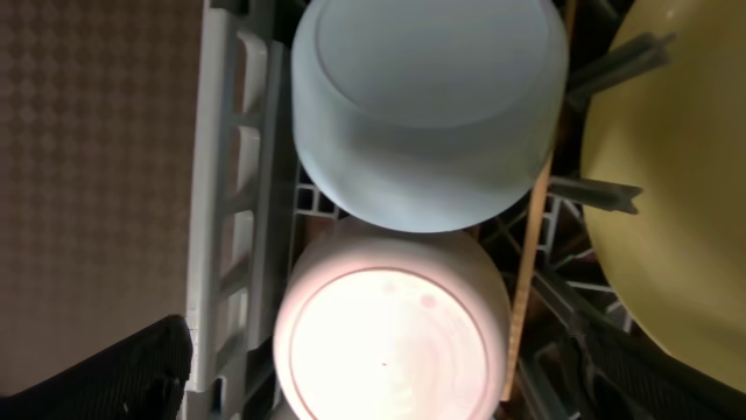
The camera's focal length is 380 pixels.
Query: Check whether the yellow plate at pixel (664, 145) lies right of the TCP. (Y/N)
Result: Y.
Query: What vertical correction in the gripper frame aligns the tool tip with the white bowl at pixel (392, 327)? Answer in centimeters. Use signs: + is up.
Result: -3.5
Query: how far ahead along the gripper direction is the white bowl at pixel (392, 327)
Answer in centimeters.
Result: 4.6
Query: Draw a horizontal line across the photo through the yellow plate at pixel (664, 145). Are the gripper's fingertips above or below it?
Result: Below.
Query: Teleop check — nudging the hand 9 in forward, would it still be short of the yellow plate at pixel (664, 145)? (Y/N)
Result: N.
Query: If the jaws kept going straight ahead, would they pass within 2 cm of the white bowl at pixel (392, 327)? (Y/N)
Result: N.
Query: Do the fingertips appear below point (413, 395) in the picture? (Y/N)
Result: N.
